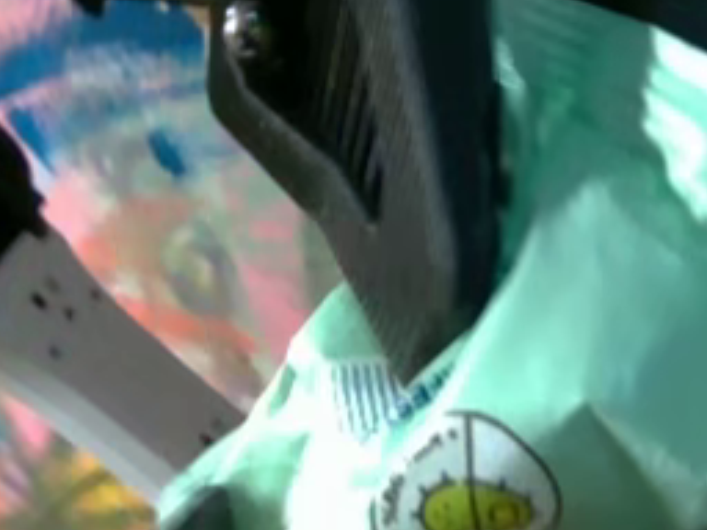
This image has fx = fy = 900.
distance the surface at column 252, row 20 and the surface at column 153, row 81
Report lengths in centimetres. No need to be exact. Tell me briefly.
Close to 92 cm.
Could you estimate how far the surface at column 432, row 153 is from the camera, in centimetres? No need to be exact. Answer in a sentence.
The camera is 7 cm from the surface at column 432, row 153.
I'd like the distance from the camera to the surface at column 285, row 144. Report lengths in centimetres. No need to be exact. Answer in a sentence.
That's 11 cm.
distance from camera to the surface at column 363, row 1, in centimetres? No need to be exact. Tell me briefly.
About 8 cm.
If you measured from the camera, how much farther would the surface at column 59, row 164 be than the surface at column 352, row 437, in centimetres? No need to be exact. Answer in a sentence.
It's 99 cm deeper.
